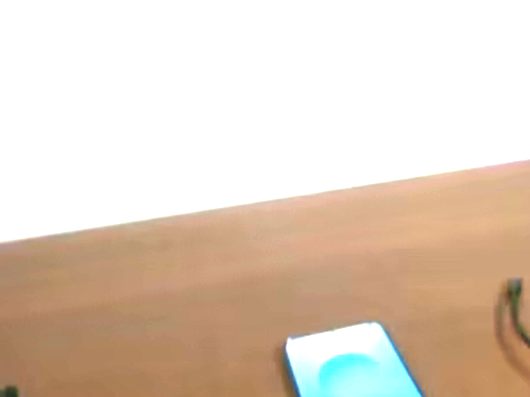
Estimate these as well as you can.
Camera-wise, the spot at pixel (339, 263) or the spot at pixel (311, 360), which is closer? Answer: The nearer one is the spot at pixel (311, 360).
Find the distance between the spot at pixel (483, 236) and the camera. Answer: It's roughly 53.8 centimeters from the lens.
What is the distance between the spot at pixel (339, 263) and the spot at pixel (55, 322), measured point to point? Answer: Roughly 25.1 centimeters in a straight line.
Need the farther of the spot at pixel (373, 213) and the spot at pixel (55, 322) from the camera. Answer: The spot at pixel (373, 213), by depth.
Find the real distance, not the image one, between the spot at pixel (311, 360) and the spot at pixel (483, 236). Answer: I'd say 24.0 centimeters.
